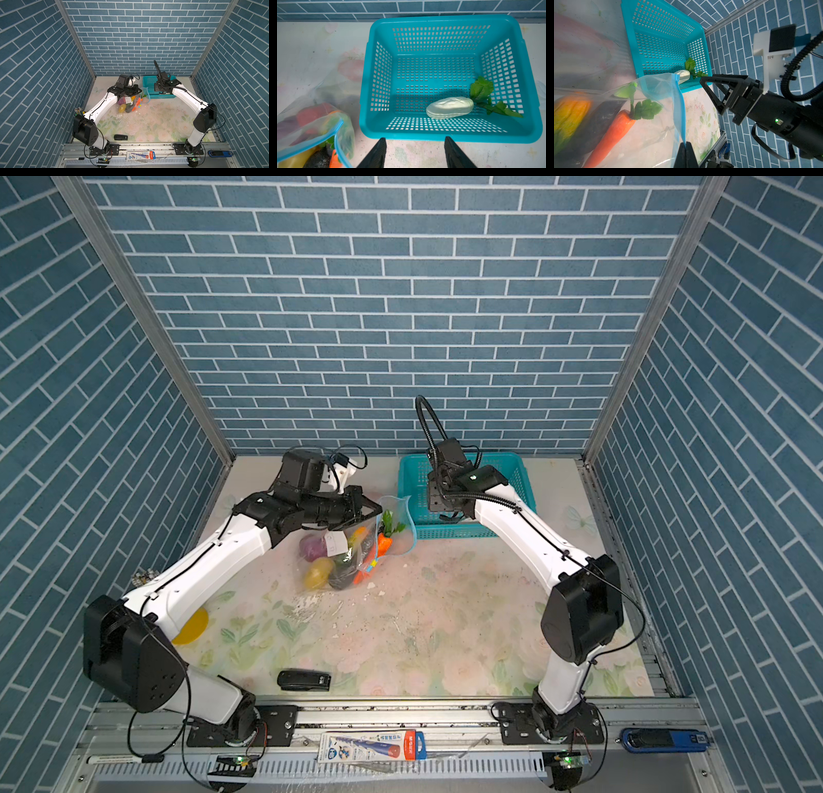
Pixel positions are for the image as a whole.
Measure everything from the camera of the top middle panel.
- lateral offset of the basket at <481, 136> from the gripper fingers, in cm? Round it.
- 12 cm right
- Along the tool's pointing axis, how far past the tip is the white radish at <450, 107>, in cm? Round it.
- 13 cm
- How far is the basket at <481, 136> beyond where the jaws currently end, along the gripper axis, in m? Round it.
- 0.05 m
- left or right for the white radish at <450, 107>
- right
